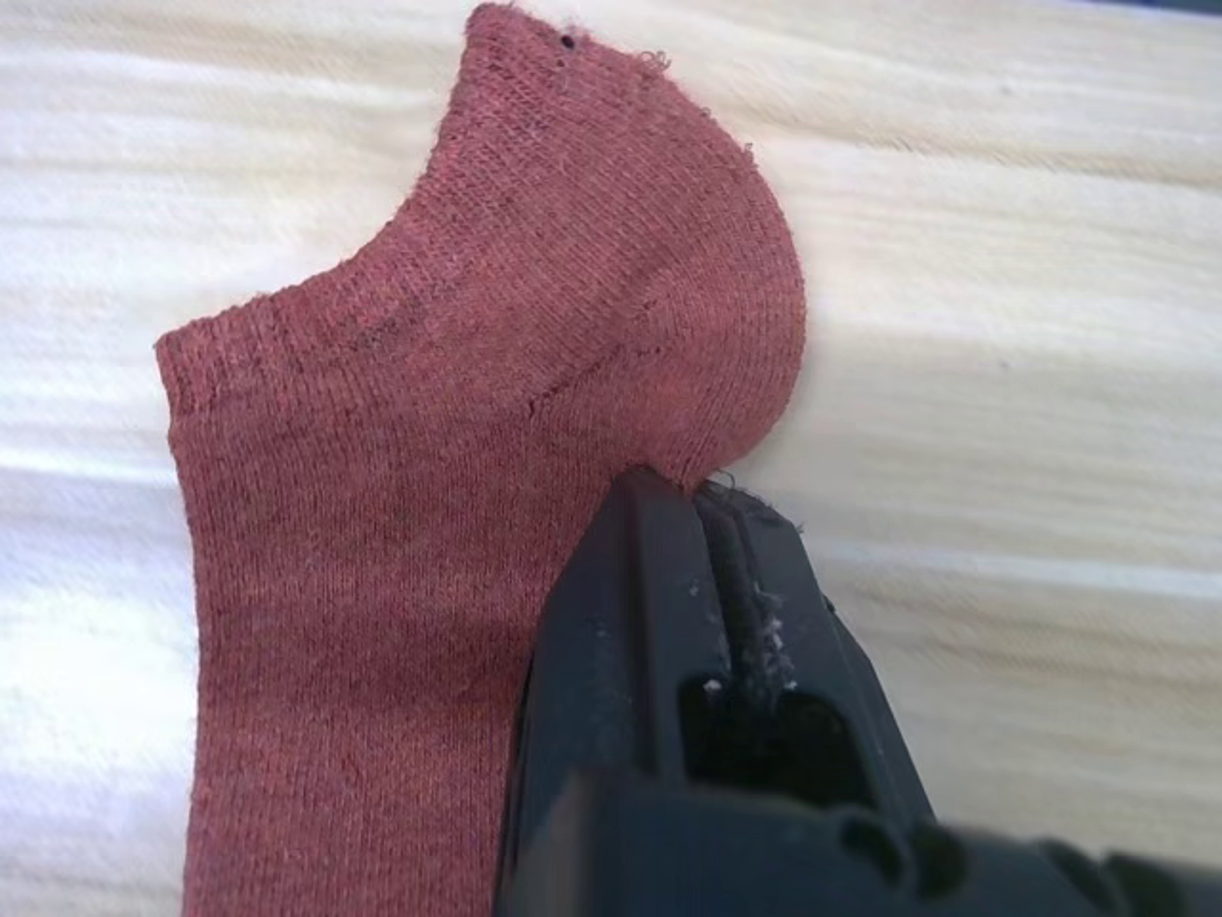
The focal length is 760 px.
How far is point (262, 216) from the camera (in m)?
0.113
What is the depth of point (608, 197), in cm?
10.1
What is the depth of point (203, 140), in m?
0.114
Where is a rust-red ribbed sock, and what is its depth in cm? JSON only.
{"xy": [405, 428], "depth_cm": 9.8}
